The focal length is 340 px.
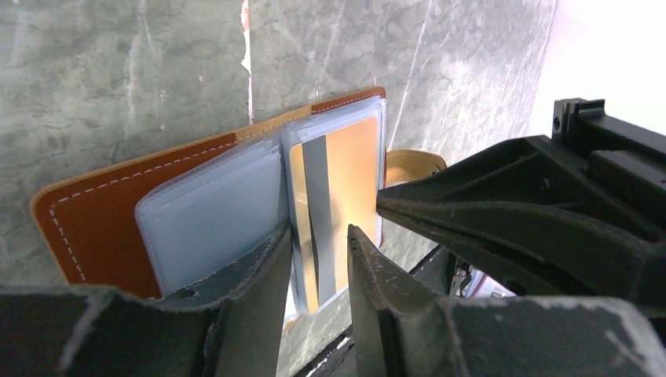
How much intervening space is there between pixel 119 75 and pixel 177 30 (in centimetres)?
2.1

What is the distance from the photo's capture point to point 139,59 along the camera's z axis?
0.09 m

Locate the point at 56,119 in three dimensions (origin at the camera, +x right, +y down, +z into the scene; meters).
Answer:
(-0.067, -0.017, 0.082)

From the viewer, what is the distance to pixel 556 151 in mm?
141

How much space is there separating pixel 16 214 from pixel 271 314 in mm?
69

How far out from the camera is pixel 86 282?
0.305ft

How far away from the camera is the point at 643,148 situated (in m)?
0.11

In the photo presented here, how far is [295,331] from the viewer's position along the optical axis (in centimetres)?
18.6

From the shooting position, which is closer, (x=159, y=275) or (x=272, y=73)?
(x=159, y=275)

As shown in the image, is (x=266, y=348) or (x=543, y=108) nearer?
(x=266, y=348)

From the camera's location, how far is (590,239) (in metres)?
0.10

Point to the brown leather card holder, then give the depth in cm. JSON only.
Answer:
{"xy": [95, 220], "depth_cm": 9.1}

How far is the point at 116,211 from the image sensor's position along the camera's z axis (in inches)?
3.71

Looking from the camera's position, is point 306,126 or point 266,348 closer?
point 266,348

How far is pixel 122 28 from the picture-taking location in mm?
87

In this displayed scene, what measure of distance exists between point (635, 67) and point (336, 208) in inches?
24.76

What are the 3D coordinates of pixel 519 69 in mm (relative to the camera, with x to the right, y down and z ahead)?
(239, -155, 429)

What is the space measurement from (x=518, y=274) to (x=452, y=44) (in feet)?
0.61
